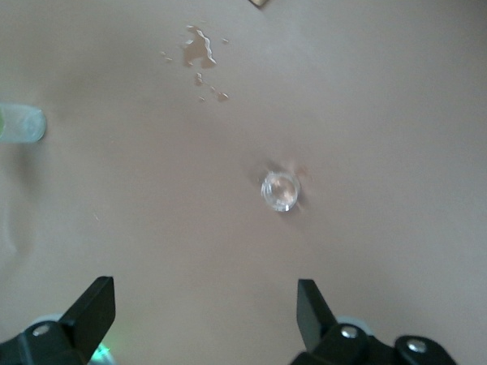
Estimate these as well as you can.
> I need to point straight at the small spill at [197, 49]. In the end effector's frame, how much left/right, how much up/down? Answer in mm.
It's 37 mm left and 216 mm up in the gripper's frame.
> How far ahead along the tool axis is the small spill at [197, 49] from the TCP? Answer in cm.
Estimated 36.7 cm.
